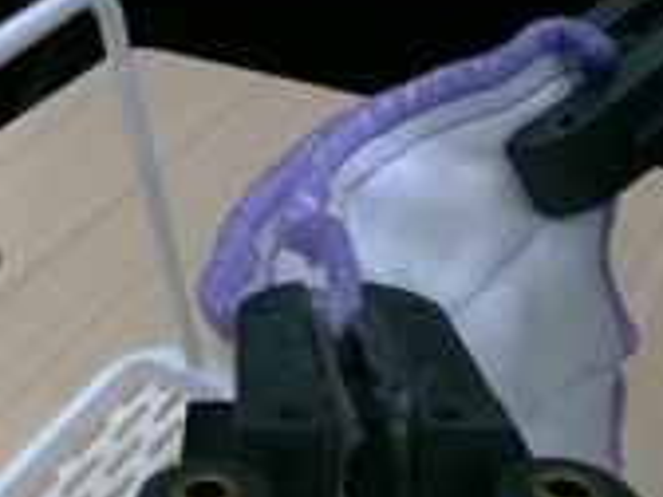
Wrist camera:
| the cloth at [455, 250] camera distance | 6 in |
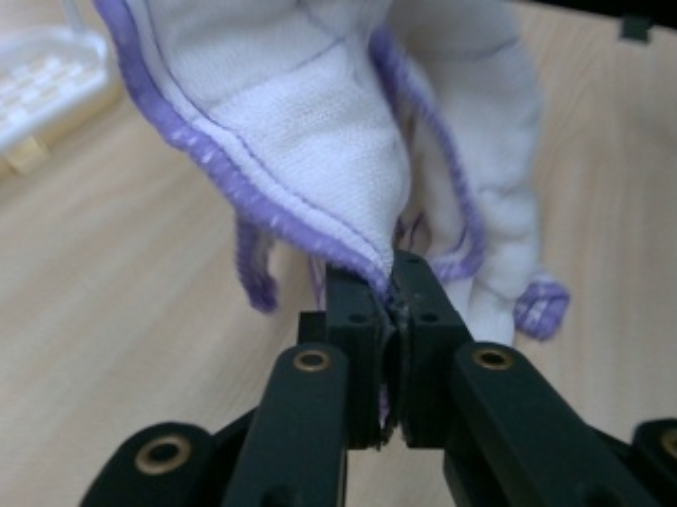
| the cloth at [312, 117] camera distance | 4 in |
